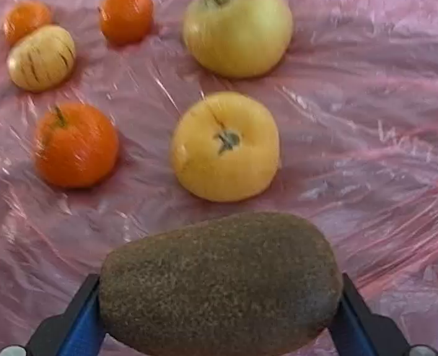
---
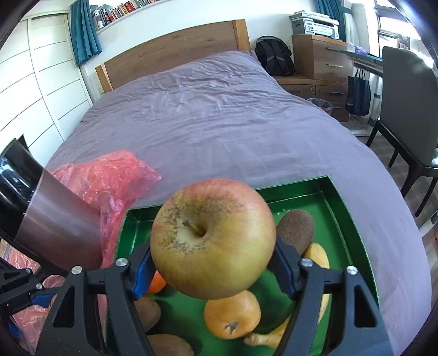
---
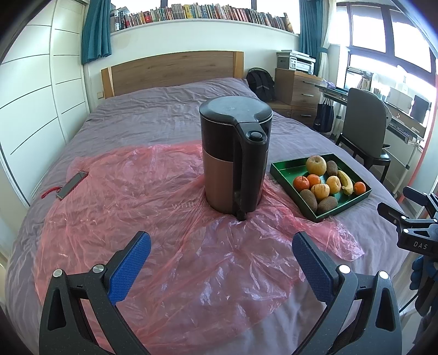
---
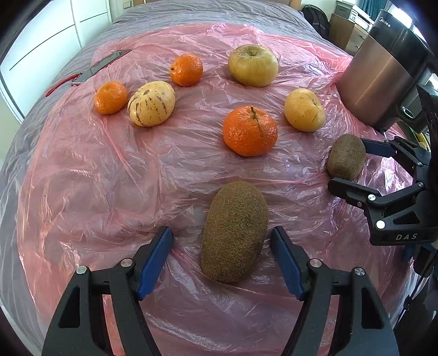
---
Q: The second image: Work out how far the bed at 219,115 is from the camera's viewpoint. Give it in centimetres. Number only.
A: 45.4
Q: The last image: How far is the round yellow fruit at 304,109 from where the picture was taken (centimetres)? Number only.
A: 14.5
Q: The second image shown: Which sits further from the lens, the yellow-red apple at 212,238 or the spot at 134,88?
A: spot at 134,88
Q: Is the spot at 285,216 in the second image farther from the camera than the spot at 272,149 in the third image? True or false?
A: false
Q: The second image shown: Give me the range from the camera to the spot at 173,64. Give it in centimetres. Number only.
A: 123.3
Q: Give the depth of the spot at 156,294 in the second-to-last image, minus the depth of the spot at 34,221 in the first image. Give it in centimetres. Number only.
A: 3.9
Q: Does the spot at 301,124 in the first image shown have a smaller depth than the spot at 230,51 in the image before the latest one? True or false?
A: true
